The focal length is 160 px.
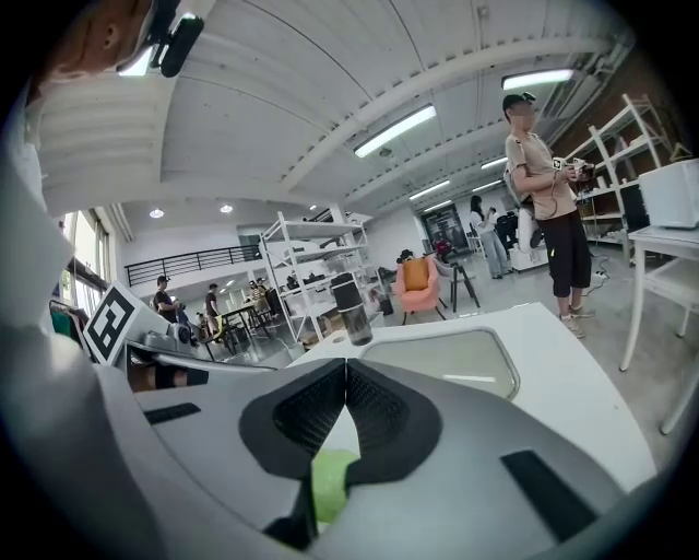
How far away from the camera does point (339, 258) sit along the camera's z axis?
2666 millimetres

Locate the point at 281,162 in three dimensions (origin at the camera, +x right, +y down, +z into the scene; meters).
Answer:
(-1.050, -1.776, 2.165)

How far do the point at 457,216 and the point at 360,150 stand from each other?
4233 millimetres

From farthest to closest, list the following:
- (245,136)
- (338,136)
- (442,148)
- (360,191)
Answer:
(360,191), (442,148), (338,136), (245,136)

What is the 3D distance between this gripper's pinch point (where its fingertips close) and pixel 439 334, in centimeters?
43.4

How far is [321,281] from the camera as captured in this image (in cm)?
218.1

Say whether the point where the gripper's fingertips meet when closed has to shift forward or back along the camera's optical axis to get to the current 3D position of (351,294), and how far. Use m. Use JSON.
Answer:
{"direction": "forward", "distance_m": 0.436}

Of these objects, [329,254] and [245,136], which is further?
[329,254]

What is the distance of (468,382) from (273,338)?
10.462 feet

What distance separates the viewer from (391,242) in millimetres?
5132

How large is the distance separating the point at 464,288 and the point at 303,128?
366.3 cm

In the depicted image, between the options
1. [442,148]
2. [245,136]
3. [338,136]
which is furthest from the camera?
[442,148]

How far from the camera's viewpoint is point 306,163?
2.194 m

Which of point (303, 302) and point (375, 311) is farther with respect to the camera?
point (375, 311)

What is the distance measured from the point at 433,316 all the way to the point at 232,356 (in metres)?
3.318

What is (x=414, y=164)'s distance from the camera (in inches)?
120.08

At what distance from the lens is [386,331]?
58.7 cm

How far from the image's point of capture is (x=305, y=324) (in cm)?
234.9

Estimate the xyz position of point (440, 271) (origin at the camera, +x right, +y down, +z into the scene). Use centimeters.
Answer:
(129.0, -6.8, 214.4)

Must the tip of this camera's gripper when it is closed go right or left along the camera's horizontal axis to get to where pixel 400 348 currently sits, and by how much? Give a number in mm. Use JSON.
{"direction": "right", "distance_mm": 156}

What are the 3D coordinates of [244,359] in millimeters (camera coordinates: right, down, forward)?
(-1581, 1249, 2099)

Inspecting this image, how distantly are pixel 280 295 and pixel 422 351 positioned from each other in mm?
2199

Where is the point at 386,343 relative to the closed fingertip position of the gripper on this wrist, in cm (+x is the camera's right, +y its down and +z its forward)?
(12.5, 16.0, 38.9)

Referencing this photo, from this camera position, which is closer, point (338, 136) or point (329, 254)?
point (338, 136)

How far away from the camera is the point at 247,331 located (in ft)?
11.394

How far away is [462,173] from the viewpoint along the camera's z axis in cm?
389.2

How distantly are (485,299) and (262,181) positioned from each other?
398.3 centimetres
